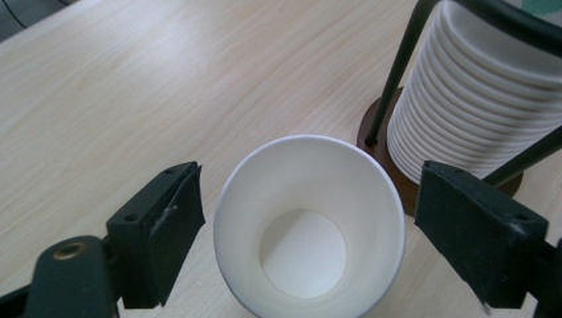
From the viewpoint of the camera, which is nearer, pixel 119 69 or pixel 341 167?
pixel 341 167

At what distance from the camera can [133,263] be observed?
6.5 centimetres

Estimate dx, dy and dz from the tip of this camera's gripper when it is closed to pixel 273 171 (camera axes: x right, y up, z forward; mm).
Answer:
(-14, 0, 25)

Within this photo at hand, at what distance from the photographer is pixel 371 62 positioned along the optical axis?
0.798 ft

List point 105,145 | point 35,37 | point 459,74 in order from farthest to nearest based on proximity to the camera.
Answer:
point 35,37 → point 105,145 → point 459,74

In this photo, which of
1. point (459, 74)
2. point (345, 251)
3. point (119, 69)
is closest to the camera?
point (459, 74)

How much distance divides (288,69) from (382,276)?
0.611ft

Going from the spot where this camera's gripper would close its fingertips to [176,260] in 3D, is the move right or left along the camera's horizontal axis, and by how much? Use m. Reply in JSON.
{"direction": "left", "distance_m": 0.039}

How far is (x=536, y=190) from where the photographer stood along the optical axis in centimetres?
18.9

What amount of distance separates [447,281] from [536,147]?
97mm

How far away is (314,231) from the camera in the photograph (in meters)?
0.178

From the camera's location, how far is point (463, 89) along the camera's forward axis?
0.379ft

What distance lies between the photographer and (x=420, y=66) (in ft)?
0.445

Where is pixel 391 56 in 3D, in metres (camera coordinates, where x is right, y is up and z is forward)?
(0.096, 0.088, 0.246)

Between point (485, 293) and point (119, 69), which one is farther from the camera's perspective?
point (119, 69)

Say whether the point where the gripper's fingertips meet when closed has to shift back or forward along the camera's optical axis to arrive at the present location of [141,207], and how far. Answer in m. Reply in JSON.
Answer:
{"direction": "back", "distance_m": 0.043}

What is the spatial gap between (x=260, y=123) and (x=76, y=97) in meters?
0.162

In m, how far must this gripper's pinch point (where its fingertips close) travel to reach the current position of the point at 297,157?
0.022

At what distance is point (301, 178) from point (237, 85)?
0.124 m

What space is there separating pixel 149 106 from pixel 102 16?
13.5cm

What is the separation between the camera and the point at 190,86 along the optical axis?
0.242 meters

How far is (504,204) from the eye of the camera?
0.226 feet

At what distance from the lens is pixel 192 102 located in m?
0.234

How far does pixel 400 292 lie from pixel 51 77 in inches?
12.77

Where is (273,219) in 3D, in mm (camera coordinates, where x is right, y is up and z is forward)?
(-4, -38, 180)

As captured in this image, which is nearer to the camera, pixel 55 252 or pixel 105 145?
pixel 55 252

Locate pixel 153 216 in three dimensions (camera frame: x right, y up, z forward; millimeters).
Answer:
(-30, -14, 68)
